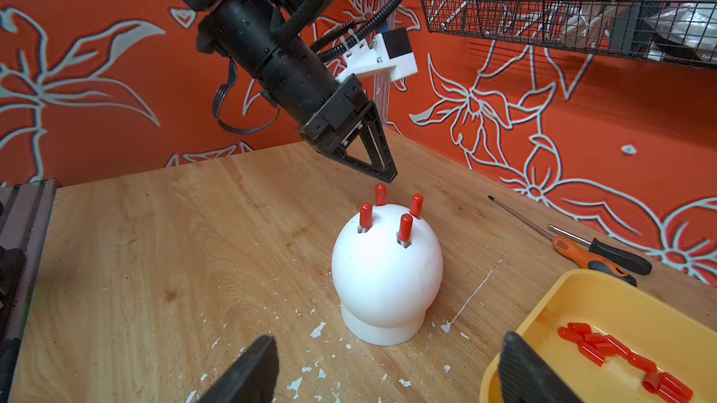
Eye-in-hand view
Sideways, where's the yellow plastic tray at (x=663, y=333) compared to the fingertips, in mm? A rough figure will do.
right 277
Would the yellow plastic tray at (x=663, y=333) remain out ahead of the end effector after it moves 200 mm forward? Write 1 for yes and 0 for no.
0
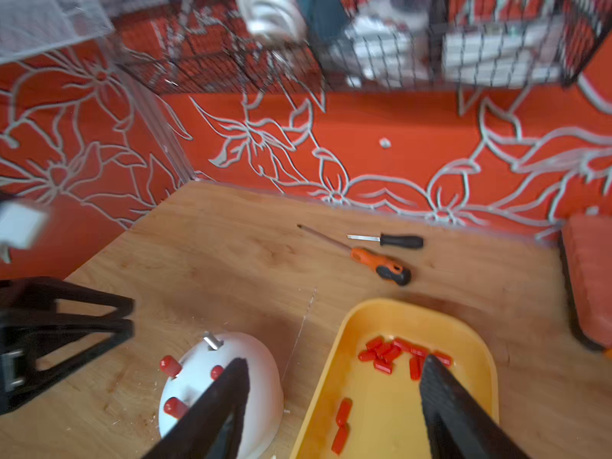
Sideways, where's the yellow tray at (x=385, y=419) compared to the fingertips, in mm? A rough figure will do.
right 56
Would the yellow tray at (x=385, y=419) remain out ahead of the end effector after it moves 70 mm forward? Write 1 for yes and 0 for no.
1
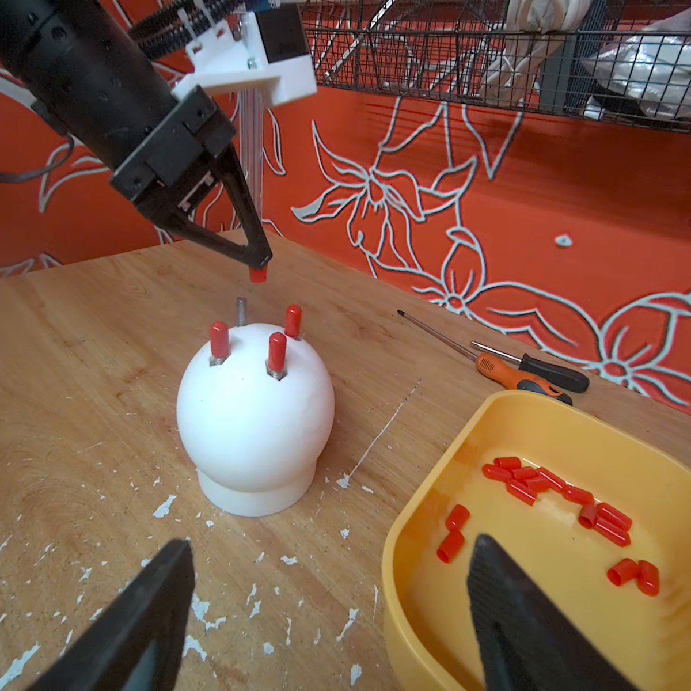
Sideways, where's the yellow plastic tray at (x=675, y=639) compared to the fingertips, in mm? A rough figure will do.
right 204
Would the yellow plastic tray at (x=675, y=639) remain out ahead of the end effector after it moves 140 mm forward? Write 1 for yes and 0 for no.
0
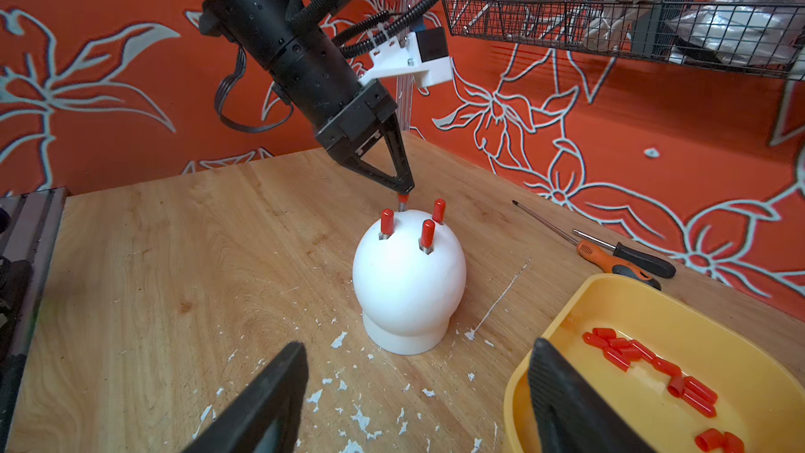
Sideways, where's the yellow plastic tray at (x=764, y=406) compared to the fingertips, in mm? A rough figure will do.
right 293
